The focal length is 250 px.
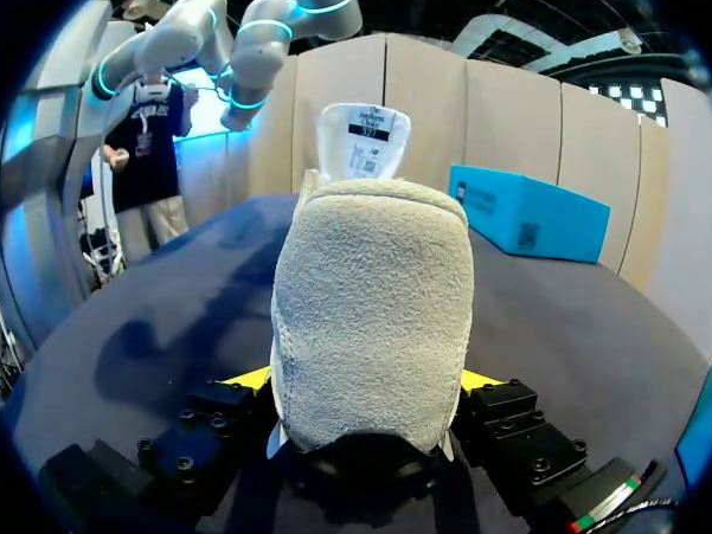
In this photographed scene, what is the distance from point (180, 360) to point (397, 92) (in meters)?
1.78

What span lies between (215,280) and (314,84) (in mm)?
1892

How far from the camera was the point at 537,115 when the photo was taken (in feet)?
4.15

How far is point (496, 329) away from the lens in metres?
0.20

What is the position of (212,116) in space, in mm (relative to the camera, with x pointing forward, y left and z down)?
(1494, 1156, -1218)

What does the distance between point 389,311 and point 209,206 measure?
7.698 feet

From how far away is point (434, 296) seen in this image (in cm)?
6.6

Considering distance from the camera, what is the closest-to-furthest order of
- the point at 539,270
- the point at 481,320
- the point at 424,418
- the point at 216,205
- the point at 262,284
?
the point at 424,418 < the point at 481,320 < the point at 262,284 < the point at 539,270 < the point at 216,205

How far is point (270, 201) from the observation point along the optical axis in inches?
28.79

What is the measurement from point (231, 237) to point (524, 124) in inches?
80.45

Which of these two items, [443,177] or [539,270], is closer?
[539,270]

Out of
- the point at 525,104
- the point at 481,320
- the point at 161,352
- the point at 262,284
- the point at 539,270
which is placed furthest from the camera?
the point at 525,104

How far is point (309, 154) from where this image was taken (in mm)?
1750

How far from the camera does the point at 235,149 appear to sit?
1.73 m

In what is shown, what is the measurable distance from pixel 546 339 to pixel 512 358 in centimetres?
5.7

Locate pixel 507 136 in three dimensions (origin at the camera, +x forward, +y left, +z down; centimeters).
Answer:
(144.4, -113.1, -100.3)

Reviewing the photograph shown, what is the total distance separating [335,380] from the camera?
2.57 inches

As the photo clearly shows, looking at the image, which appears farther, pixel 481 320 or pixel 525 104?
pixel 525 104

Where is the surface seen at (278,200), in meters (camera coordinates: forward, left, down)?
(0.753, 0.246, -0.213)

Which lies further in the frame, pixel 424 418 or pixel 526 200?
pixel 526 200

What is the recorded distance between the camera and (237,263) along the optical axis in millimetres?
310

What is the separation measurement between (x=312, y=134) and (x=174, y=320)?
183.8 centimetres

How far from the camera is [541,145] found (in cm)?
134.7
